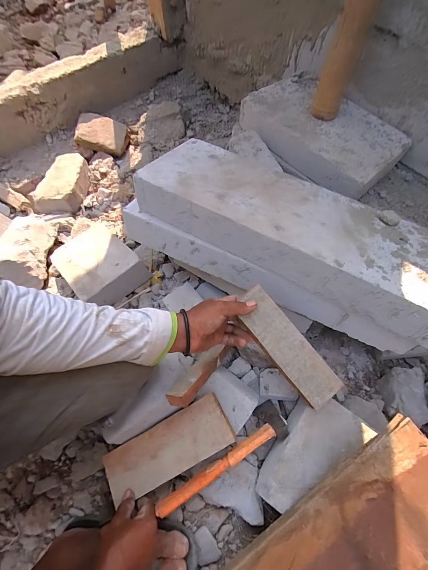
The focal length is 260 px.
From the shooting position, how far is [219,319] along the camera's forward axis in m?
0.38

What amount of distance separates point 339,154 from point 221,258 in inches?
15.77

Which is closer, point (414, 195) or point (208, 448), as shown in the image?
point (208, 448)

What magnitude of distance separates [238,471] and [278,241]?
1.351 ft

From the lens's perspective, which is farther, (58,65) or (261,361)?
(58,65)

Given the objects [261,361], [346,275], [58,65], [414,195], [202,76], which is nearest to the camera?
[346,275]

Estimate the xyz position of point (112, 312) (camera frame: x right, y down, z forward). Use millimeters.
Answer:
(-134, 39, 355)

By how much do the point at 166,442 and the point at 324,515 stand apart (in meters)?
0.27

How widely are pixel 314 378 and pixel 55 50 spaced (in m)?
1.66

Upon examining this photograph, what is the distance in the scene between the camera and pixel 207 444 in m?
0.43

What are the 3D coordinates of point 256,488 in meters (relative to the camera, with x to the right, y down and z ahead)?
(0.075, 0.353, 0.432)

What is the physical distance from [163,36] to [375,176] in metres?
0.94

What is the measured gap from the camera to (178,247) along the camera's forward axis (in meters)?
0.55

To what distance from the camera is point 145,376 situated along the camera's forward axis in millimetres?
408

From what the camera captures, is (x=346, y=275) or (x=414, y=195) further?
(x=414, y=195)

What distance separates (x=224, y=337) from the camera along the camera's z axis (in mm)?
446

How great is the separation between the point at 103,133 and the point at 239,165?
661 millimetres

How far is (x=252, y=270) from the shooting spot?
19.62 inches

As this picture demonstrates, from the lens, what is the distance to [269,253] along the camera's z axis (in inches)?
17.69

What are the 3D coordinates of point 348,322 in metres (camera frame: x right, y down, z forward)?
(0.248, 0.071, 0.469)

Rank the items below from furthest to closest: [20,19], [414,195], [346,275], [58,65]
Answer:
1. [20,19]
2. [58,65]
3. [414,195]
4. [346,275]

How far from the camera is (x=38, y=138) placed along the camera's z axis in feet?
3.16

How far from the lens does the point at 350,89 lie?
69.8 cm
